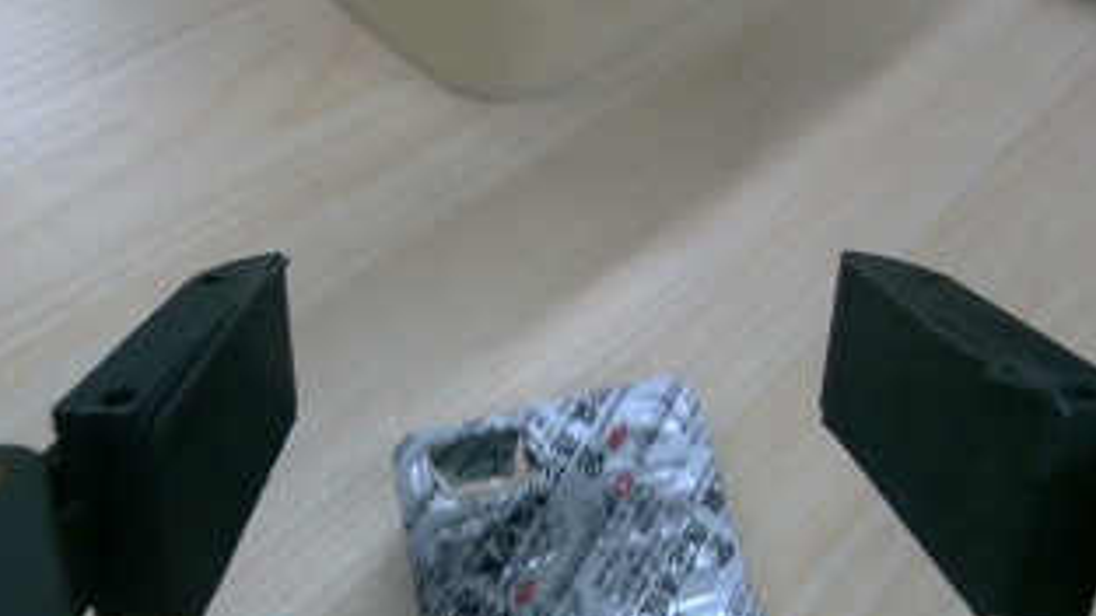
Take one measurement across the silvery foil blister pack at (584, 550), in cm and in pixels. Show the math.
True size ~ 5.5 cm
Endpoints: (418, 583), (727, 522)
Size in the image = sqrt((727 - 418)**2 + (583 - 522)**2) = 315 px
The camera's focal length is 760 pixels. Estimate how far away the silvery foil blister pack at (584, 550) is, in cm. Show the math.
Depth = focal length * true size / size in the image = 760 * 5.5 / 315 = 13.3 cm
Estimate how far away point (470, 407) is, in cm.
15.7
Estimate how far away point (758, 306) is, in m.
0.176
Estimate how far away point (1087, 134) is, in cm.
21.7
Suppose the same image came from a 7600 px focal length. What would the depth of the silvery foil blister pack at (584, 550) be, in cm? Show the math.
Depth = focal length * true size / size in the image = 7600 * 5.5 / 315 = 132.7 cm
